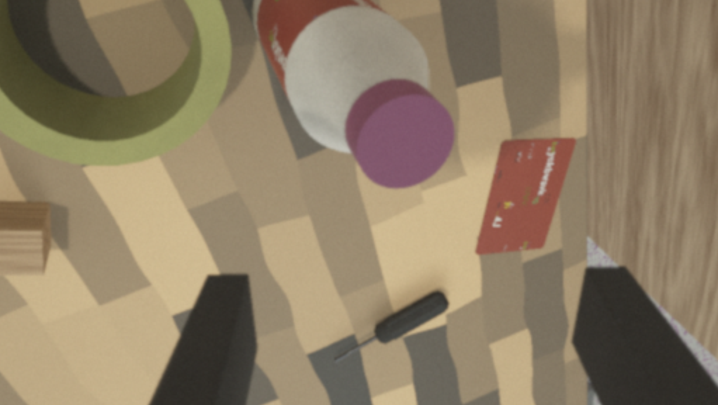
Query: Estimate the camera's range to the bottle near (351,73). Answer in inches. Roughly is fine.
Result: 7 in.
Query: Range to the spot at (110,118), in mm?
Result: 261 mm.
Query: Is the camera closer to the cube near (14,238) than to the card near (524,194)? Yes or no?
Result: Yes.
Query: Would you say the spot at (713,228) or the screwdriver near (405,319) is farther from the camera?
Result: The spot at (713,228).
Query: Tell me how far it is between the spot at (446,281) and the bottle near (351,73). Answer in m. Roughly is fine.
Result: 0.26 m.
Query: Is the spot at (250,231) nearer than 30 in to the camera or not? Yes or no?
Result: Yes.
